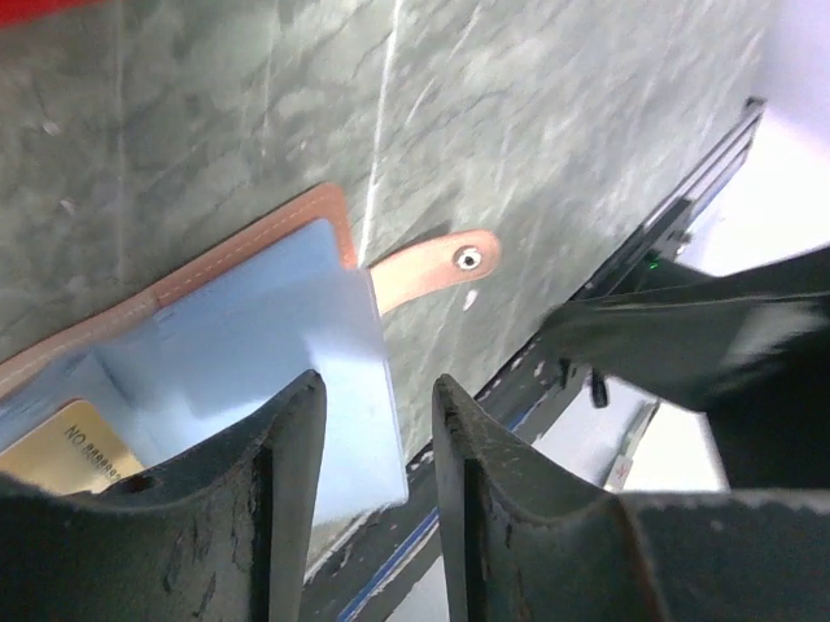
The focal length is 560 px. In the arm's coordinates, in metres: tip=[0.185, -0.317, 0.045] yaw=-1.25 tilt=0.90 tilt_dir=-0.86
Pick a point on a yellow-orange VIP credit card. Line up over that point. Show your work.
Yellow-orange VIP credit card: at (70, 459)
Where the gripper would land: (309, 340)
Gap right in the picture ≈ -0.066 m
Gap up in the picture ≈ 0.003 m
Picture right, in the arm's axes = (cos(yaw), sin(yaw)) = (cos(-1.25), sin(-1.25)) = (0.315, -0.949)
Picture up, in the arm's axes = (-sin(yaw), cos(yaw)) = (0.949, 0.315)
Move = gap right × picture right + gap up × picture up = -0.066 × (0.315, -0.949) + 0.003 × (0.949, 0.315) = (-0.018, 0.064) m
Target = tip + move = (0.185, -0.317) + (-0.018, 0.064) = (0.167, -0.253) m
Length of the move = √((-0.018)² + 0.064²) = 0.066 m
Already lined up (within 0.02 m)? 0.066 ≥ 0.02, so no
